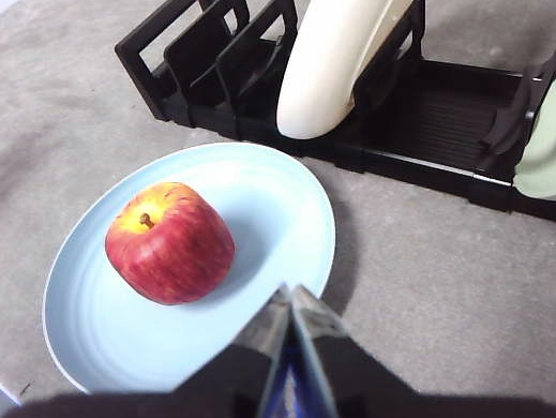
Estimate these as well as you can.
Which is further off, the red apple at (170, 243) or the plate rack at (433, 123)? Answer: the plate rack
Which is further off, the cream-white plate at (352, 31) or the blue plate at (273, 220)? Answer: the blue plate
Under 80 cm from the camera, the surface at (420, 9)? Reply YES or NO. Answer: YES
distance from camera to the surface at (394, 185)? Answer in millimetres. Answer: about 340 mm
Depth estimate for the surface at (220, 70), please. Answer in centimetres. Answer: about 35.8 cm
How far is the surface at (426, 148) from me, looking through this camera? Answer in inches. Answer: about 13.5 in
